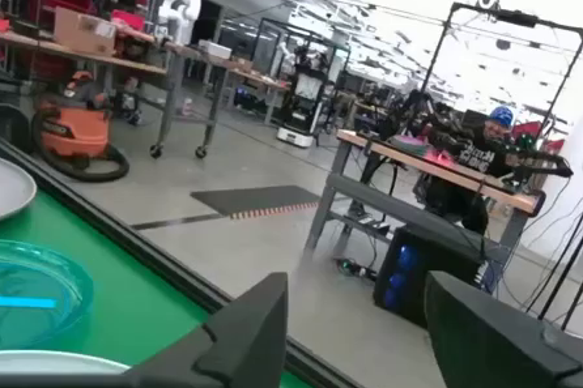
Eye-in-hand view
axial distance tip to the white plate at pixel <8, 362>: 12.0 cm.
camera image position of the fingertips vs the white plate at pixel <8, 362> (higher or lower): Higher.
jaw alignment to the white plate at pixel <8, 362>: Left 20.4 cm; down 12.5 cm.
